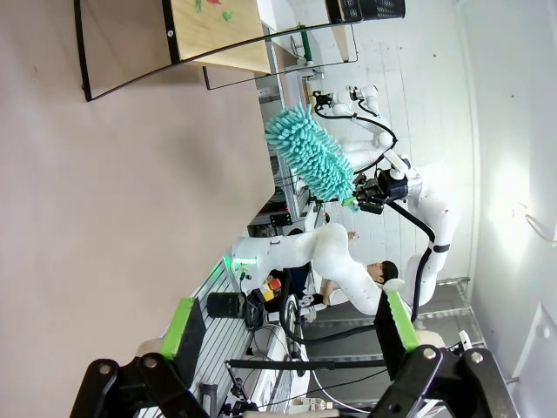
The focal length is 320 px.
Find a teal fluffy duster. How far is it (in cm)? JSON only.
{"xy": [314, 156], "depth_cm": 60.9}
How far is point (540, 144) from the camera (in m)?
1.660
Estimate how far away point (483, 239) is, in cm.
298.5
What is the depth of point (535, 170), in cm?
178.8
